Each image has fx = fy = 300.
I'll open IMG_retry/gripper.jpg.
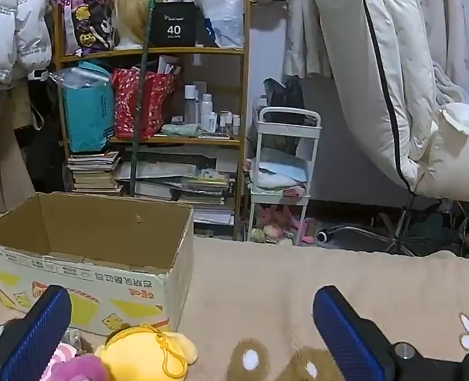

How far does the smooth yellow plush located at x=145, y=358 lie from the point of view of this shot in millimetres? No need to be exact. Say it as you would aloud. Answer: two hundred thirty-seven millimetres
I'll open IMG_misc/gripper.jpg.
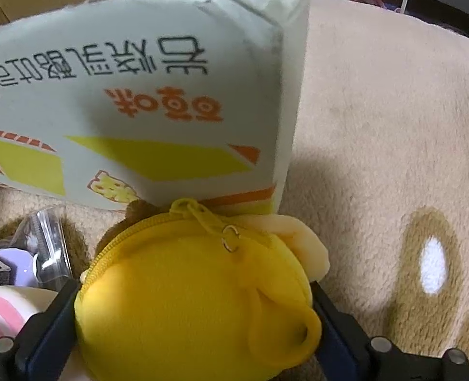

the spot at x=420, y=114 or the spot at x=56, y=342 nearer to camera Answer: the spot at x=56, y=342
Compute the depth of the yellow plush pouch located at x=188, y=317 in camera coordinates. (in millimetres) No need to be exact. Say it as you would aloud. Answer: eighty-one millimetres
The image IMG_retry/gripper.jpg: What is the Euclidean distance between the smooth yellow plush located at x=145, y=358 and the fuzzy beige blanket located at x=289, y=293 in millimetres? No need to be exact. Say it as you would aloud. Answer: two hundred twenty-eight millimetres
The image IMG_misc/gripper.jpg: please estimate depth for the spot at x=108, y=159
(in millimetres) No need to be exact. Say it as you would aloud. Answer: eighty-seven millimetres
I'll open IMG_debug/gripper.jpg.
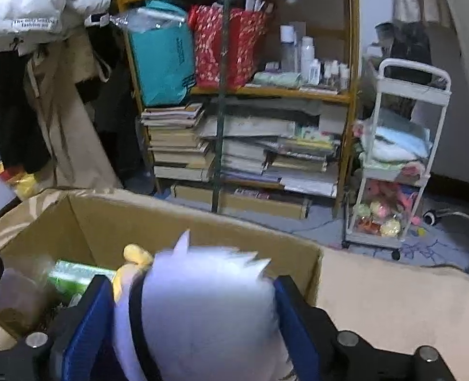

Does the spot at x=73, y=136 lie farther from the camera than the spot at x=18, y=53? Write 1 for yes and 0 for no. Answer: 1
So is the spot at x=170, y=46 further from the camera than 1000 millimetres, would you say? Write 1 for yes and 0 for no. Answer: 0
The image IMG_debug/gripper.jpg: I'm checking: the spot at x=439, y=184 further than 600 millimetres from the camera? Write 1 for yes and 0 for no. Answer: 1
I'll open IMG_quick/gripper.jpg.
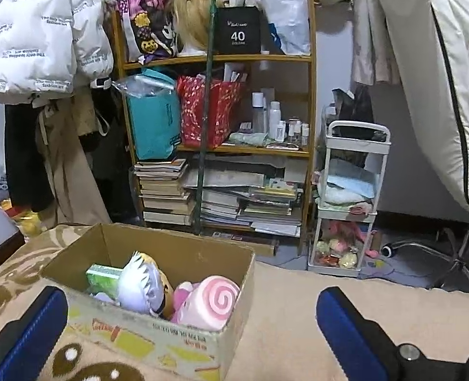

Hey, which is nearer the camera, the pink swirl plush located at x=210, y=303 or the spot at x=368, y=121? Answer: the pink swirl plush located at x=210, y=303
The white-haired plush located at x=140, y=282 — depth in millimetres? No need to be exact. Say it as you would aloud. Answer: two hundred sixty-eight millimetres
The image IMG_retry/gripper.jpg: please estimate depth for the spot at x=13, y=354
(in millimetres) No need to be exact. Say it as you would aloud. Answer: fifty-four millimetres
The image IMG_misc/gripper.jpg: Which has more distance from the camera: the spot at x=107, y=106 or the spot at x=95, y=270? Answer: the spot at x=95, y=270
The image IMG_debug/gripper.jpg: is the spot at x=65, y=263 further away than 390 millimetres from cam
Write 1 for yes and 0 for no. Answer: 0
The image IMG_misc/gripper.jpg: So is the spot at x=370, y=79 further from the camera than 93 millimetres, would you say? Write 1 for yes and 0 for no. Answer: 1
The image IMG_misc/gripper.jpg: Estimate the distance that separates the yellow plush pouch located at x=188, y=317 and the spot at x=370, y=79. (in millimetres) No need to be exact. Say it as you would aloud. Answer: one hundred eighty-one millimetres
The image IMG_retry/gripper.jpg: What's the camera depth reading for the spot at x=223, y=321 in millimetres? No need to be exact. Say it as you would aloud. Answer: three hundred forty-five millimetres
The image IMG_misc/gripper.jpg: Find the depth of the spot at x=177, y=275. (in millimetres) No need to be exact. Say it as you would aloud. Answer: eighty-four millimetres
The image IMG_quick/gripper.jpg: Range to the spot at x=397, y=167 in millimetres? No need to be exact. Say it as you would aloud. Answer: one thousand two hundred five millimetres
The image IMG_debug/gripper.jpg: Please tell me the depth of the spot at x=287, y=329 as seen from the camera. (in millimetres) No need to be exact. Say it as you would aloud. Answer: ninety-two millimetres
